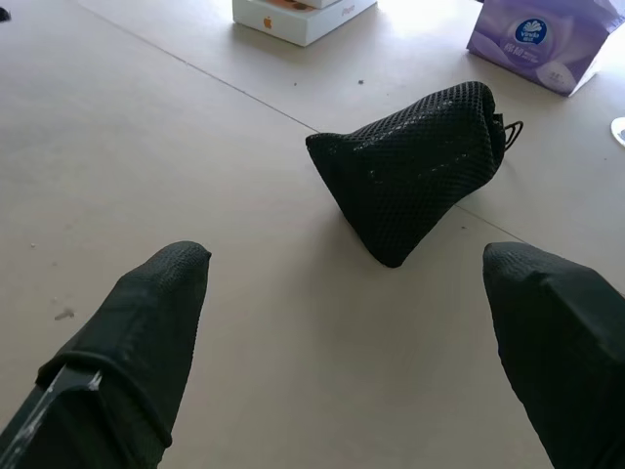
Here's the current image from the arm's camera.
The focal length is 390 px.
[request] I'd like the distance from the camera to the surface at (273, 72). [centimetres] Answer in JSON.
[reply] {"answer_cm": 34.5}
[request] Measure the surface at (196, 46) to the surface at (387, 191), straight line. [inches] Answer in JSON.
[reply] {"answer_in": 10.5}
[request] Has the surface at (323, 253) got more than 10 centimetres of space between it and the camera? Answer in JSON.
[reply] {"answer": true}
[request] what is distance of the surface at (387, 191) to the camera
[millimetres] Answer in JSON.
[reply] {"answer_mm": 209}
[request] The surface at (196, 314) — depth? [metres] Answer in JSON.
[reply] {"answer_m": 0.085}
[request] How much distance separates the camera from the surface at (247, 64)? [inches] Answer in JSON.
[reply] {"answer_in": 13.9}
